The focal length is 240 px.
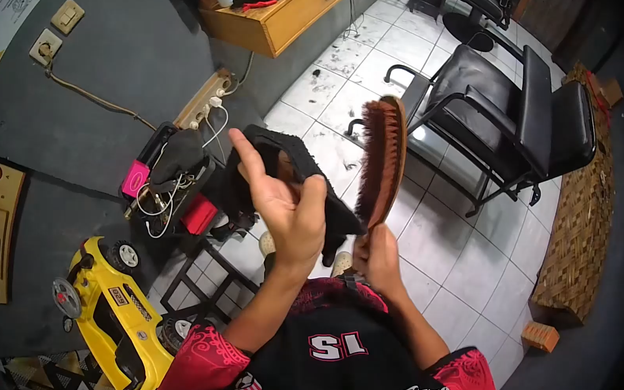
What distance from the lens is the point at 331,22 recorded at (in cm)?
138.4

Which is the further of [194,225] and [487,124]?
[194,225]

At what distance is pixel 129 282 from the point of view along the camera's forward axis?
62.7 centimetres

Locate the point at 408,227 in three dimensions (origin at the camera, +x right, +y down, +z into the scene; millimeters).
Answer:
(527, 175, 1237)

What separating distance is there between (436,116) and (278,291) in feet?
2.796

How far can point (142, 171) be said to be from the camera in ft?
2.360

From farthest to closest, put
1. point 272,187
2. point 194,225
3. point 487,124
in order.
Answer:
point 194,225
point 487,124
point 272,187

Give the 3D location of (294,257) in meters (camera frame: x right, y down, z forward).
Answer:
(-0.015, 0.057, 0.214)

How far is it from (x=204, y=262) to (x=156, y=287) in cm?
46.0

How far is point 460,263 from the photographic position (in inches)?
45.72

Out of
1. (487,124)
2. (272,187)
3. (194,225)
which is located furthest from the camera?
(194,225)

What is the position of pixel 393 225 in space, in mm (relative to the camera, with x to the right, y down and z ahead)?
(440, 163, 1240)

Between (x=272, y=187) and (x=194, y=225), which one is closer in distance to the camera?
(x=272, y=187)

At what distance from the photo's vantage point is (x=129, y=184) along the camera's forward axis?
2.286 ft

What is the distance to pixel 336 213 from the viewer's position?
0.247m

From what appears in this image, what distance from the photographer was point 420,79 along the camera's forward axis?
3.889 feet

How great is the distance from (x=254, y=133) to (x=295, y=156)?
0.050 m

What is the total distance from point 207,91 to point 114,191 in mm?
579

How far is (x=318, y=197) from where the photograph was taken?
192 mm

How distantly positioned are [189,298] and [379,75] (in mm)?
1923

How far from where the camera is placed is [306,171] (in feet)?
0.735

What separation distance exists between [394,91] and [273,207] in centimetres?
148.7
